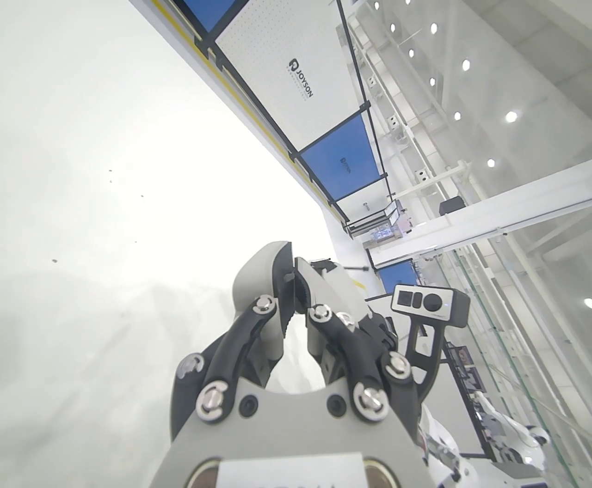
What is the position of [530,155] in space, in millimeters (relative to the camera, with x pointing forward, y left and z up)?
(3426, -3987, 1761)

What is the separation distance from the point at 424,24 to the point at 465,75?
1.578 metres

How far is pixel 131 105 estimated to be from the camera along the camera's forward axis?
0.226 meters

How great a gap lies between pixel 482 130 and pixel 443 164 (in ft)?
3.007

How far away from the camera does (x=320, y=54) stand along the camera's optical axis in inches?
70.18

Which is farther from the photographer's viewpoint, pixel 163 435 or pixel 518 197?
pixel 518 197

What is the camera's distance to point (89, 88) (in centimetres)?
19.1

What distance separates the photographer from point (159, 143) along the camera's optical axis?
0.794ft

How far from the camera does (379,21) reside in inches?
208.90

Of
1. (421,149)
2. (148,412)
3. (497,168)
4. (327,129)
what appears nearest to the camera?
(148,412)

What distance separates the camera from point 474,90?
13.179 ft

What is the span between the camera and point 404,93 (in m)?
5.293

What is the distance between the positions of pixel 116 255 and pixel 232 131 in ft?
1.119

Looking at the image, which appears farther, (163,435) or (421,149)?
(421,149)

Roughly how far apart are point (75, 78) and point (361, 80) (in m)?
2.589

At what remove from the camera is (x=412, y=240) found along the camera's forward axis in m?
4.111

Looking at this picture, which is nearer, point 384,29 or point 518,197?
point 518,197

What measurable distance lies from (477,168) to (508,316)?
3210 millimetres

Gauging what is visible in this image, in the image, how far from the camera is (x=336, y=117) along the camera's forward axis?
7.477ft

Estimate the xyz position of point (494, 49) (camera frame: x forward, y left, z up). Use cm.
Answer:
(337.8, -338.1, 355.8)

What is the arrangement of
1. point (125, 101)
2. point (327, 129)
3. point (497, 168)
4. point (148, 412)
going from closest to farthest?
point (148, 412), point (125, 101), point (327, 129), point (497, 168)

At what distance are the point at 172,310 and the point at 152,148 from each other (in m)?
0.183

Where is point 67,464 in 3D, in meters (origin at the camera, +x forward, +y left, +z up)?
(0.106, 0.124, -0.112)
